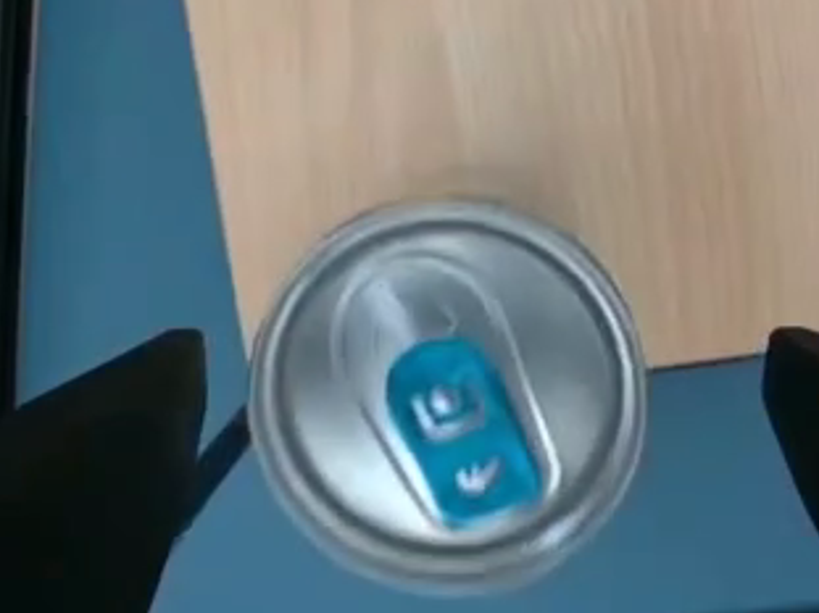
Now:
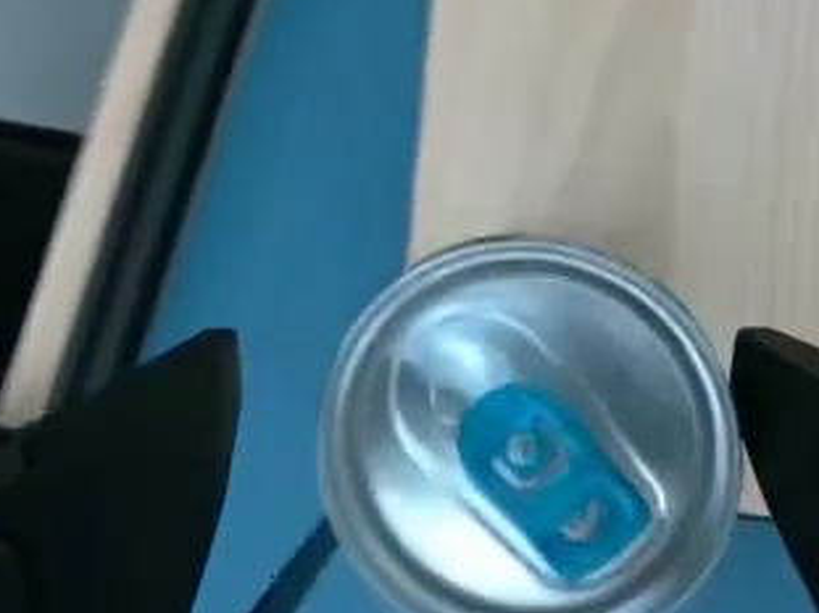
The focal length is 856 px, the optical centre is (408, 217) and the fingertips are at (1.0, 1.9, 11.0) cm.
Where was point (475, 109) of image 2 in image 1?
[247, 77]
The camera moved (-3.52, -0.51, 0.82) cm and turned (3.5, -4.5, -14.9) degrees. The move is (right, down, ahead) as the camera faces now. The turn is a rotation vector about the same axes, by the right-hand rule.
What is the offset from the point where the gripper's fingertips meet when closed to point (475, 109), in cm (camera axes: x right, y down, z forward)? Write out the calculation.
Match in image 1: (247, 77)
Lens distortion: small
With the camera's turn undone = (247, 77) rotated by (-3.5, 4.5, 14.9) degrees = (350, 104)
Parallax in x = 350 - 475 = -125 px
Pixels from centre = 350 - 408 = -58 px
Depth = (focal length · move right - pixels from centre · move ahead) / parallax = (856 · (-3.52) - (-58) · 0.82) / (-125) = (-3013.12 - (-47.56)) / (-125) = -2965.56 / (-125) = 23.7 cm
Right of the camera = (x - centre x) · depth / focal length = (475 - 408) · 23.7 / 856 = 1.9 cm
Down from the camera = (y - centre y) · depth / focal length = (109 - 217) · 23.7 / 856 = -3.0 cm
From the fingertips = (right, down, depth) - fingertips = (1.9, -3.0, 23.7) - (1.0, 1.9, 11.0) = (0.9, -4.9, 12.7) cm
Would closing now pinch that exact spot? no
